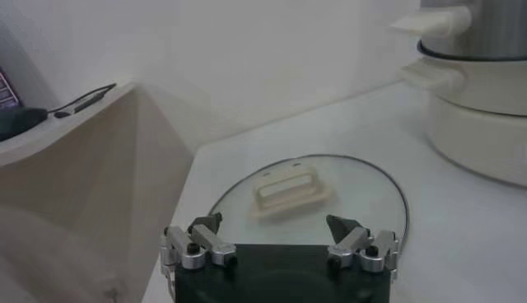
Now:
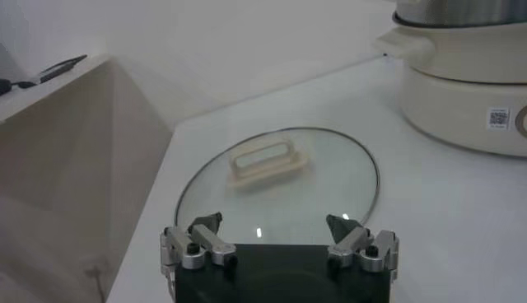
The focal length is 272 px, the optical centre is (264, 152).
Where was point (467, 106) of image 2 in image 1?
[502, 138]
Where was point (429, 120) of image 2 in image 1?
[459, 151]
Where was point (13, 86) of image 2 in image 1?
[49, 114]
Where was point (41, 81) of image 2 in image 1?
[75, 111]
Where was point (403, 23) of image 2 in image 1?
[429, 54]
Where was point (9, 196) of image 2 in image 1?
[37, 215]
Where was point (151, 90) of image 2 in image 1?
[175, 116]
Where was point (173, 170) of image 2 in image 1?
[195, 195]
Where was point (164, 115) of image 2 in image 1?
[186, 139]
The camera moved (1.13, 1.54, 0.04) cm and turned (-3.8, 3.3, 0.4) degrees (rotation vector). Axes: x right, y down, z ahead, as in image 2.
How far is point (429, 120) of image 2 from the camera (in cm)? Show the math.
In image 1: (459, 151)
Lens distortion: small
Corrected for the turn = (459, 151) rotated by (3.8, -3.3, -0.4) degrees = (437, 132)
Parallax in y = 132 - 120 = 12 px
Pixels from centre = 132 - 152 = -20 px
Depth = (focal length × move down - pixels from centre × move ahead) / parallax = (272 × 1.54 - (-20) × 0.04) / 12 = (418.88 - (-0.8)) / 12 = 419.68 / 12 = 35.0 cm
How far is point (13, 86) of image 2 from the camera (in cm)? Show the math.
In image 1: (49, 114)
Lens distortion: small
Corrected for the turn = (49, 114) rotated by (3.8, -3.3, -0.4) degrees = (19, 95)
Parallax in y = 95 - 86 = 9 px, too small to triangulate
Estimated depth ≈ 45.1 cm
